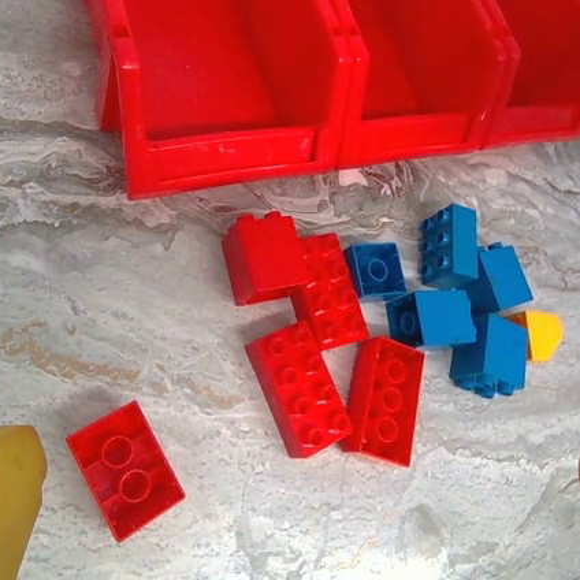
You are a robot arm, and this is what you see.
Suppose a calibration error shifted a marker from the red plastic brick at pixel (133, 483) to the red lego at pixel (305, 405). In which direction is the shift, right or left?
right
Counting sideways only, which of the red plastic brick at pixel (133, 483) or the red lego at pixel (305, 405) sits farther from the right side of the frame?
the red plastic brick
